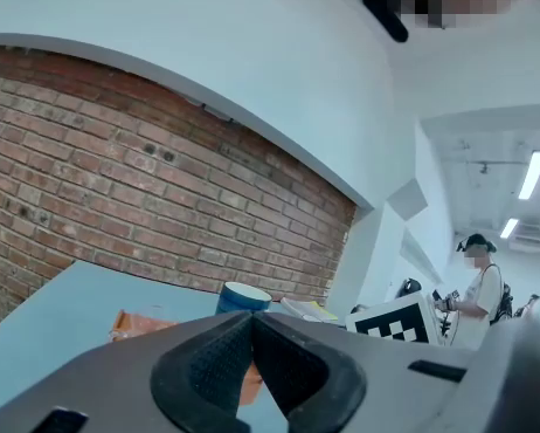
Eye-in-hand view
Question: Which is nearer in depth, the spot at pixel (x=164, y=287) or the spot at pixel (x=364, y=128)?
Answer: spot at pixel (x=164, y=287)

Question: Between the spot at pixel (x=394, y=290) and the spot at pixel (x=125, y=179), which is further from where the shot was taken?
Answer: spot at pixel (x=394, y=290)

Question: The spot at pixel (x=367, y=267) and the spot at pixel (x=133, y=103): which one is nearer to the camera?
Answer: spot at pixel (x=133, y=103)

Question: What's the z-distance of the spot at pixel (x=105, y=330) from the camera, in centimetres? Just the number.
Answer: 21.5

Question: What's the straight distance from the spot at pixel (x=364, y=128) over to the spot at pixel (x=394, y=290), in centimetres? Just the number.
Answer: 174.5

